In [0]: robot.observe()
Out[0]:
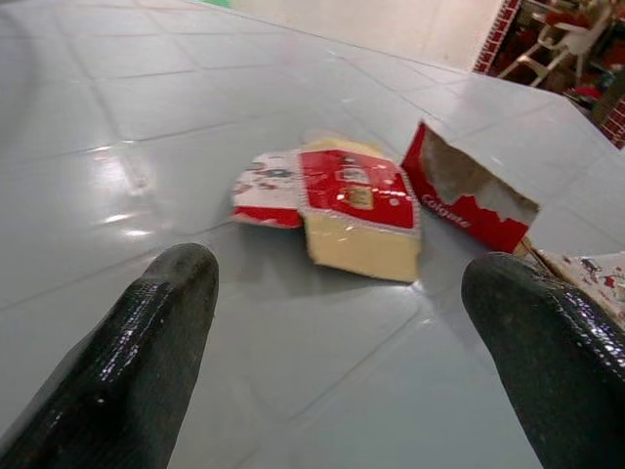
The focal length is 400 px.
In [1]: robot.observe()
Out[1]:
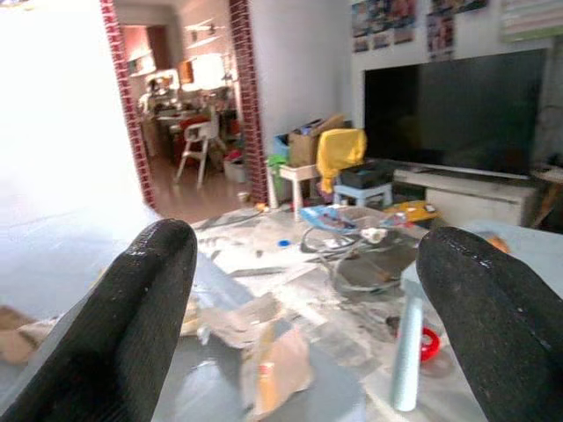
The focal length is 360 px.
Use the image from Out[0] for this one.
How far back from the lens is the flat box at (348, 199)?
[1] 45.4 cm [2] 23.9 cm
[2]
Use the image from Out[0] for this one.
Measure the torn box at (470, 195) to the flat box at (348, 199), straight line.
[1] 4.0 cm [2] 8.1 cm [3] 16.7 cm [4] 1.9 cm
[2]
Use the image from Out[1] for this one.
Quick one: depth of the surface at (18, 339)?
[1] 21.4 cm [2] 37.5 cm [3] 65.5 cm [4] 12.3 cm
[2]
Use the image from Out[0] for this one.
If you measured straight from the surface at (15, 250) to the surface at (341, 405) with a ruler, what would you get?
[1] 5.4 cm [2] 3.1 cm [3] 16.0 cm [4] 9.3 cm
[3]
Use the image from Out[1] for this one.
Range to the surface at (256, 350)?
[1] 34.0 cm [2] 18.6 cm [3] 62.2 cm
[1]
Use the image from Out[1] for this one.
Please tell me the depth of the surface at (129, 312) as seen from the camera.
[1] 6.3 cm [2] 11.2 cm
[1]
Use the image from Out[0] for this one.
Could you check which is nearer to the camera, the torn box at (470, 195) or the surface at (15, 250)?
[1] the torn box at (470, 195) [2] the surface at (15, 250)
[2]
